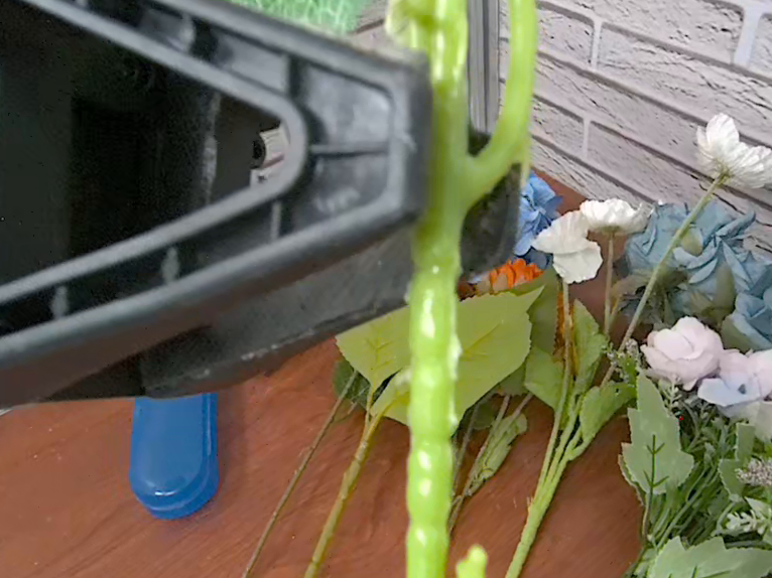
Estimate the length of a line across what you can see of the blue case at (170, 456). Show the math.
True span ≈ 6.0 cm
Edges: (129, 458), (217, 454)
Apparent span = √((217 - 129)² + (458 - 454)²) = 88 px
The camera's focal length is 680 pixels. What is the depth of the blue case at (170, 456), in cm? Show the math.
Depth = focal length · true span / apparent span = 680 · 6.0 / 88 = 46.4 cm
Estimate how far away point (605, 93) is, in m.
0.672
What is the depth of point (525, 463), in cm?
48.7
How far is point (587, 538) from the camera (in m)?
0.441
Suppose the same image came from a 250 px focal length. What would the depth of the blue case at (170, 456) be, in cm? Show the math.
Depth = focal length · true span / apparent span = 250 · 6.0 / 88 = 17.0 cm
